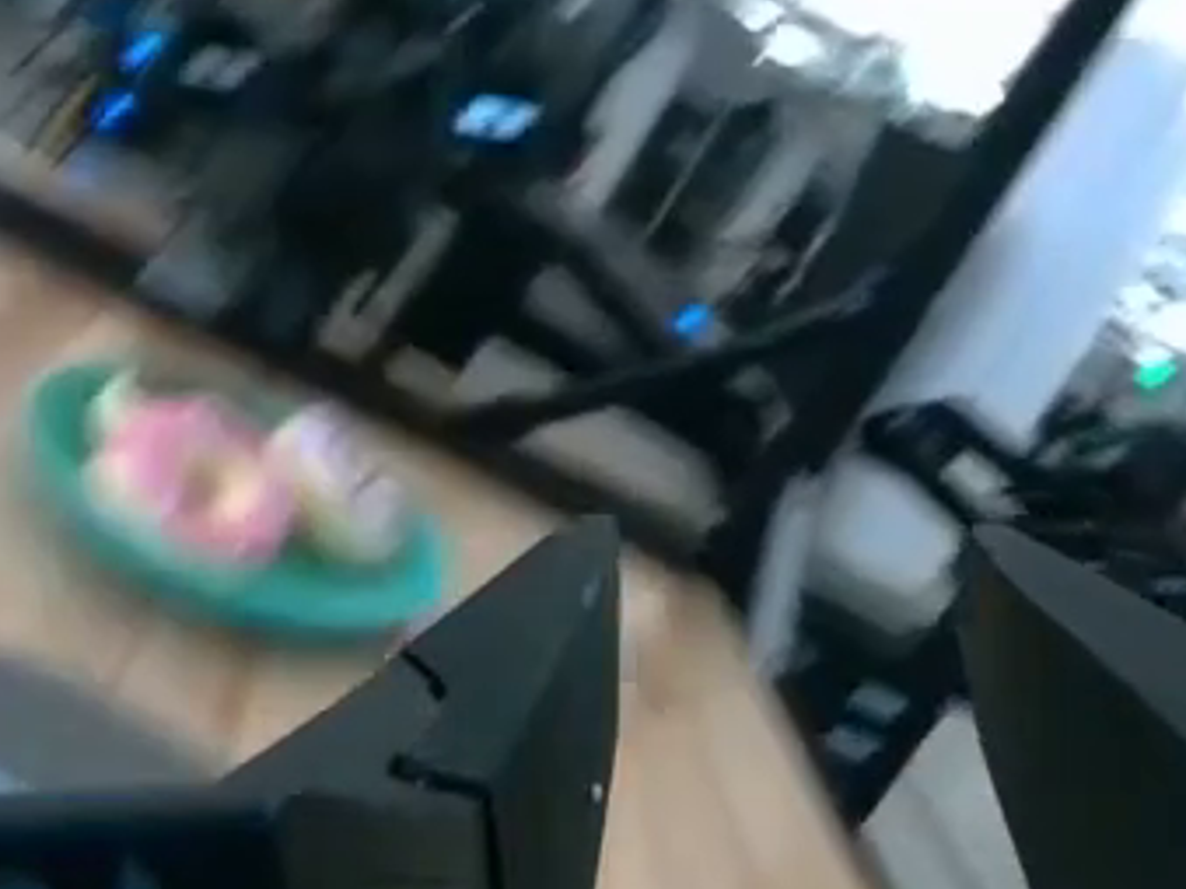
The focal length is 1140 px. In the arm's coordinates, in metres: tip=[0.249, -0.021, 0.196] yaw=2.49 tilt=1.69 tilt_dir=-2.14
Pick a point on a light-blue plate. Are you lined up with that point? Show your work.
Light-blue plate: at (309, 600)
Spot straight below the gripper: below the image
Error right in the image ≈ -0.058 m
Error up in the image ≈ 0.246 m
Image right, in the arm's axes = (cos(yaw), sin(yaw)) = (cos(2.49), sin(2.49)) = (-0.795, 0.606)
Image up, in the arm's axes = (-sin(yaw), cos(yaw)) = (-0.606, -0.795)
Move = error right × image right + error up × image up = -0.058 × (-0.795, 0.606) + 0.246 × (-0.606, -0.795) = (-0.103, -0.231) m
New position = tip + move = (0.249, -0.021) + (-0.103, -0.231) = (0.146, -0.252) m
Distance to move = √((-0.103)² + (-0.231)²) = 0.253 m
Lined up (within 0.02 m)? 0.253 ≥ 0.02, so no
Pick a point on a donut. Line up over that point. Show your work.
Donut: at (176, 467)
Spot straight below the gripper: below the image
Error right in the image ≈ -0.122 m
Error up in the image ≈ 0.269 m
Image right, in the arm's axes = (cos(yaw), sin(yaw)) = (cos(2.49), sin(2.49)) = (-0.795, 0.606)
Image up, in the arm's axes = (-sin(yaw), cos(yaw)) = (-0.606, -0.795)
Move = error right × image right + error up × image up = -0.122 × (-0.795, 0.606) + 0.269 × (-0.606, -0.795) = (-0.066, -0.288) m
New position = tip + move = (0.249, -0.021) + (-0.066, -0.288) = (0.183, -0.309) m
Distance to move = √((-0.066)² + (-0.288)²) = 0.295 m
Lined up already (within 0.02 m)? 0.295 ≥ 0.02, so no
